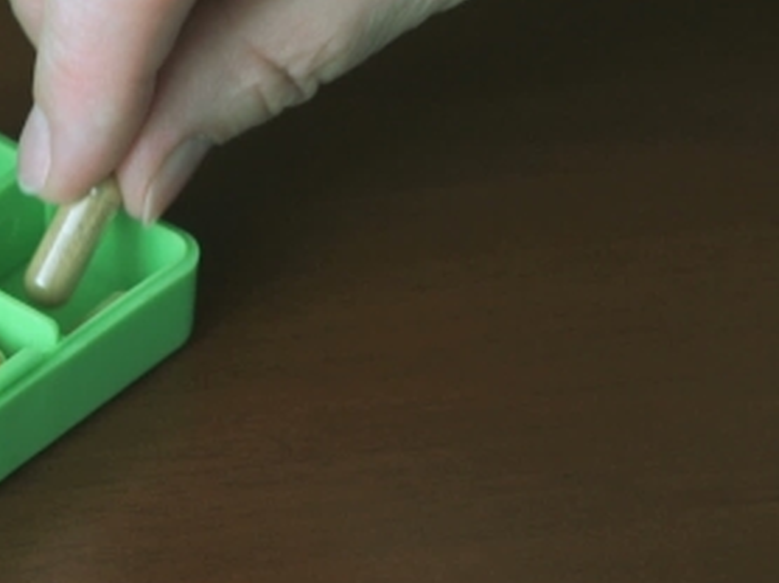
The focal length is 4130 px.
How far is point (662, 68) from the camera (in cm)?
58.3
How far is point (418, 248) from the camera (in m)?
0.549
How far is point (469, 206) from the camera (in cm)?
55.7
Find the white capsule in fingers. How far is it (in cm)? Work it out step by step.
Location: (71, 245)
Edges: (35, 301), (113, 180)
Size in the image = sqrt((113 - 35)^2 + (301 - 180)^2) = 144 px
True size ≈ 1.9 cm
Distance from the camera = focal length * true size / size in the image = 4130 * 1.9 / 144 = 54.5 cm
